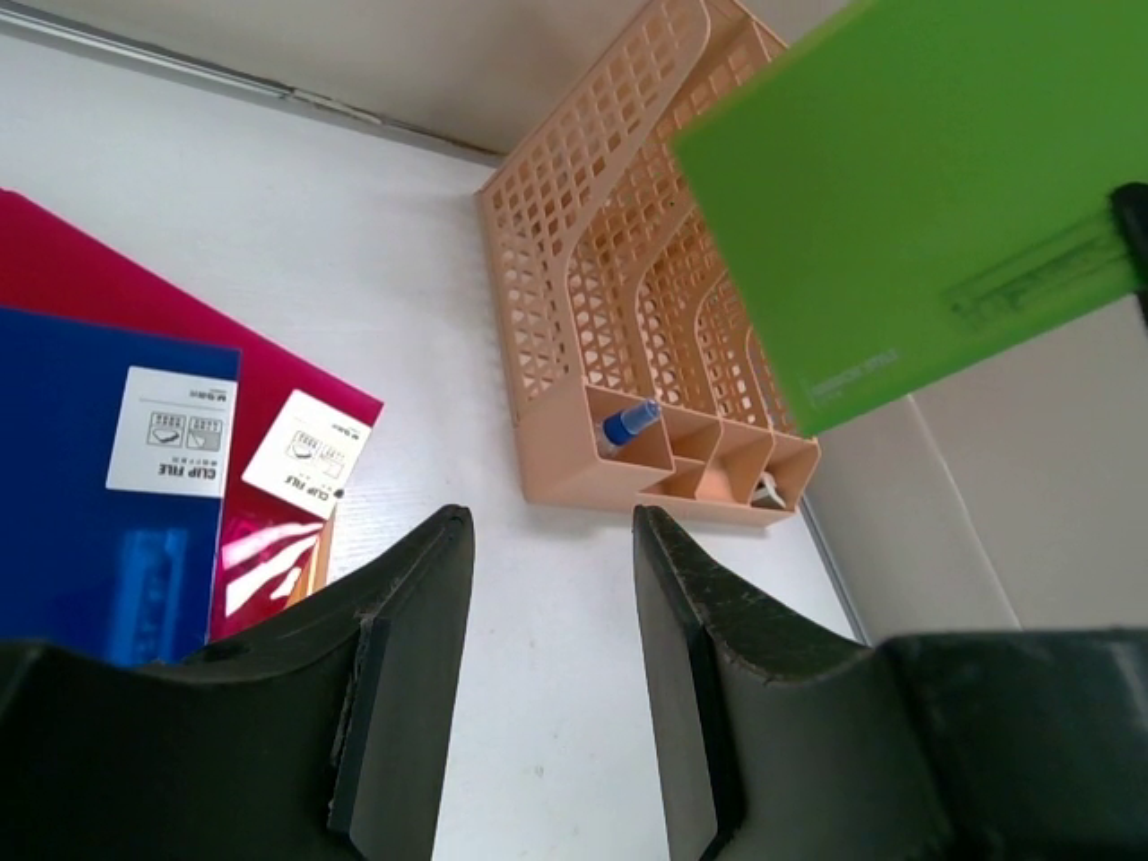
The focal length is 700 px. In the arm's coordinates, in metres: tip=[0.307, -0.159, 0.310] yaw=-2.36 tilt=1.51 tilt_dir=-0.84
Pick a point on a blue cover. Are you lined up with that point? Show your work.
Blue cover: at (104, 574)
Going straight down, the gripper lands at: (187, 744)
Offset right in the picture ≈ -0.062 m
Offset up in the picture ≈ 0.063 m
Picture right, in the arm's axes = (cos(yaw), sin(yaw)) = (cos(-2.36), sin(-2.36)) = (-0.710, -0.704)
Picture up, in the arm's axes = (-sin(yaw), cos(yaw)) = (0.704, -0.710)
Move = offset right · picture right + offset up · picture up = -0.062 · (-0.710, -0.704) + 0.063 · (0.704, -0.710) = (0.088, -0.001) m
Goal = tip + move = (0.307, -0.159) + (0.088, -0.001) = (0.395, -0.160) m
Length of the move = √(0.088² + (-0.001)²) = 0.088 m
Lined up (within 0.02 m)? 0.088 ≥ 0.02, so no
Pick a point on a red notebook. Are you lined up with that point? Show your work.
Red notebook: at (305, 422)
Going straight down, the gripper lands at: (187, 744)
Offset right in the picture ≈ 0.009 m
Offset up in the picture ≈ 0.179 m
Picture right, in the arm's axes = (cos(yaw), sin(yaw)) = (cos(-2.36), sin(-2.36)) = (-0.710, -0.704)
Picture up, in the arm's axes = (-sin(yaw), cos(yaw)) = (0.704, -0.710)
Move = offset right · picture right + offset up · picture up = 0.009 · (-0.710, -0.704) + 0.179 · (0.704, -0.710) = (0.120, -0.133) m
Goal = tip + move = (0.307, -0.159) + (0.120, -0.133) = (0.427, -0.292) m
Length of the move = √(0.120² + (-0.133)²) = 0.179 m
Lined up (within 0.02 m)? 0.179 ≥ 0.02, so no
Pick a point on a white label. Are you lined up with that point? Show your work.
White label: at (176, 417)
Going straight down, the gripper lands at: (187, 744)
Offset right in the picture ≈ -0.059 m
Offset up in the picture ≈ 0.148 m
Picture right, in the arm's axes = (cos(yaw), sin(yaw)) = (cos(-2.36), sin(-2.36)) = (-0.710, -0.704)
Picture up, in the arm's axes = (-sin(yaw), cos(yaw)) = (0.704, -0.710)
Move = offset right · picture right + offset up · picture up = -0.059 · (-0.710, -0.704) + 0.148 · (0.704, -0.710) = (0.146, -0.064) m
Goal = tip + move = (0.307, -0.159) + (0.146, -0.064) = (0.453, -0.223) m
Length of the move = √(0.146² + (-0.064)²) = 0.159 m
Lined up (within 0.02 m)? 0.159 ≥ 0.02, so no
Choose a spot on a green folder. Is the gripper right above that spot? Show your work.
Green folder: at (903, 189)
Going straight down, the gripper lands at: (187, 744)
Offset right in the picture ≈ 0.236 m
Offset up in the picture ≈ 0.284 m
Picture right, in the arm's axes = (cos(yaw), sin(yaw)) = (cos(-2.36), sin(-2.36)) = (-0.710, -0.704)
Picture up, in the arm's axes = (-sin(yaw), cos(yaw)) = (0.704, -0.710)
Move = offset right · picture right + offset up · picture up = 0.236 · (-0.710, -0.704) + 0.284 · (0.704, -0.710) = (0.032, -0.368) m
Goal = tip + move = (0.307, -0.159) + (0.032, -0.368) = (0.339, -0.527) m
Length of the move = √(0.032² + (-0.368)²) = 0.369 m
Lined up (within 0.02 m)? 0.369 ≥ 0.02, so no
